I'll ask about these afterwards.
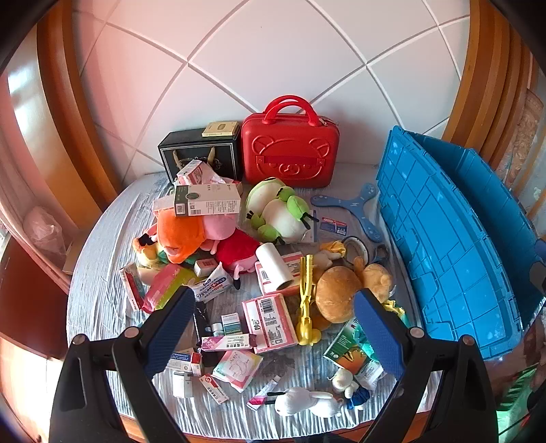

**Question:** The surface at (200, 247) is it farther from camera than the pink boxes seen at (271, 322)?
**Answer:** Yes.

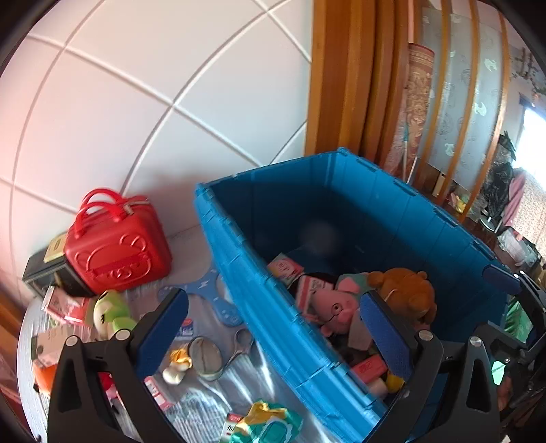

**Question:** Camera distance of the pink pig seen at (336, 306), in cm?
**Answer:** 39.6 centimeters.

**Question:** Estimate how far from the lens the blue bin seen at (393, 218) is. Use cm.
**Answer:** 45.2 centimeters.

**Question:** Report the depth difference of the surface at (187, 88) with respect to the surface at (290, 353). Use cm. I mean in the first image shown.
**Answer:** 14.8 centimeters.

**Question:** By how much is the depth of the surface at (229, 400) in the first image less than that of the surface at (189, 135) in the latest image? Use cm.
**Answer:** 21.9 centimeters.

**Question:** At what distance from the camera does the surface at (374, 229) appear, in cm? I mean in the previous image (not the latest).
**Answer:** 55.7 centimeters.

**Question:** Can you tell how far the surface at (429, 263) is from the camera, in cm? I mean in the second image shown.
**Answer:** 38.8 centimeters.

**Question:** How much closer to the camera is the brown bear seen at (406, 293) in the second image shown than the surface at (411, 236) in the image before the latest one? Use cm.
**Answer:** 10.3 centimeters.

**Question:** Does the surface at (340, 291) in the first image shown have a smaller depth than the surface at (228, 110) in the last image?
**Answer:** Yes.

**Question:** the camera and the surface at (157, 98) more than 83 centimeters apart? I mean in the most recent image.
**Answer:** No.

